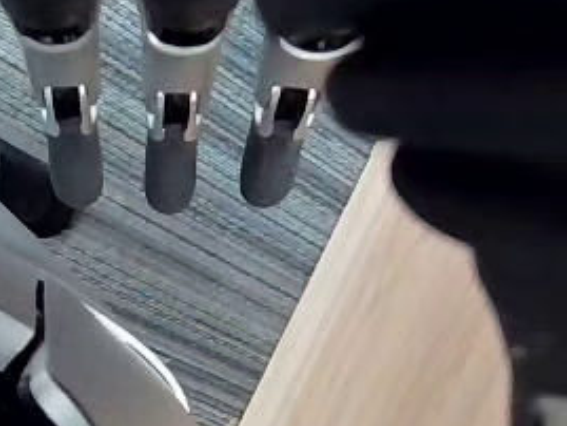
**Check whether point (x=228, y=332) lies at a greater depth than point (x=483, y=155). Write 1 for yes and 0 for no.**
1

**In this picture, how far from the camera is point (x=74, y=45)?**
11.5 cm

**What is the distance between the camera and point (x=296, y=211)?**
71.8 cm

**When you look at this picture and think about how far things are from the camera, which would you say is nearer, point (x=176, y=336) or point (x=502, y=273)?**
point (x=502, y=273)

**What is the depth value of point (x=306, y=218)?**
72.5 cm

